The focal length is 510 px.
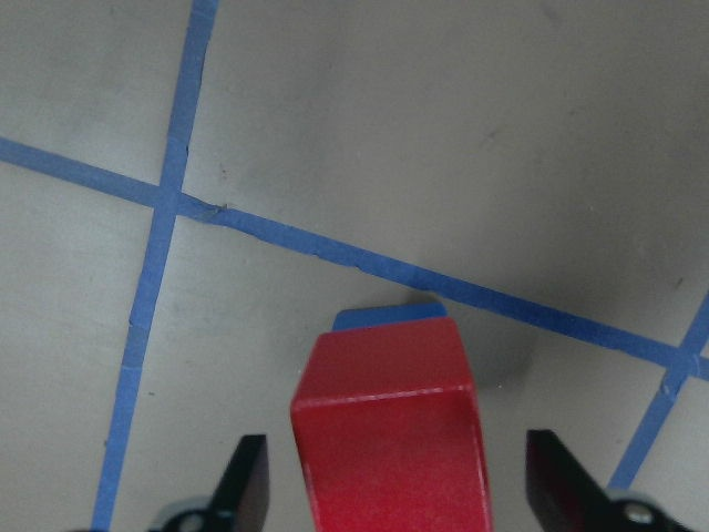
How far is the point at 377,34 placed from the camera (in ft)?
0.657

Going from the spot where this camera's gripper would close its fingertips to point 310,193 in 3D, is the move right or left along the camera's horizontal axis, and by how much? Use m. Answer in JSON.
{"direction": "left", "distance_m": 0.031}

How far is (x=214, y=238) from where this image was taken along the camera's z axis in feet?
0.742

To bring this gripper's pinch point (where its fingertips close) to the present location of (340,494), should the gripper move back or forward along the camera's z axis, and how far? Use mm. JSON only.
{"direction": "back", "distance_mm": 23}

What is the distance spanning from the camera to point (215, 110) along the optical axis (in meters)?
0.212

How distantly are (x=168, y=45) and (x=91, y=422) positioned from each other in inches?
7.17

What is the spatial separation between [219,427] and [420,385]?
0.497 ft

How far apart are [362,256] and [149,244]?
0.313 feet

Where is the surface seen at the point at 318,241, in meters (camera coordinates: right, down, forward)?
(-0.016, -0.012, 0.223)

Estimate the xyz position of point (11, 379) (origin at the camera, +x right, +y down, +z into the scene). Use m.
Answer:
(-0.170, 0.055, 0.252)

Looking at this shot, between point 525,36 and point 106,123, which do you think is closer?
point 525,36

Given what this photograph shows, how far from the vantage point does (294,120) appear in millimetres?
211

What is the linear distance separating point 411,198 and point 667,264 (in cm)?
11.1

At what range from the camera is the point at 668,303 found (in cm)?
21.9

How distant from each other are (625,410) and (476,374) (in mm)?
70

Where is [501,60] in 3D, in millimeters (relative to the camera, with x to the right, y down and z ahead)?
(56, -80, 199)

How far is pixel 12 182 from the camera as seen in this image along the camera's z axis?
226 mm

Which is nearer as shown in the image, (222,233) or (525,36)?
(525,36)

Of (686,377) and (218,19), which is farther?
(686,377)

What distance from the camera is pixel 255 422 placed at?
249 millimetres

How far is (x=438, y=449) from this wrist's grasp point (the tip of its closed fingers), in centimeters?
3.2

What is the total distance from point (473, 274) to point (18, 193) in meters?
0.204

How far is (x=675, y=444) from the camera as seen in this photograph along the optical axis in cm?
23.6

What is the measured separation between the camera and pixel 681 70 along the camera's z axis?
0.196m

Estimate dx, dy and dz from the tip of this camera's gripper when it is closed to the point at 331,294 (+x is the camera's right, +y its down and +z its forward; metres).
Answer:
(-0.023, -0.046, 0.068)
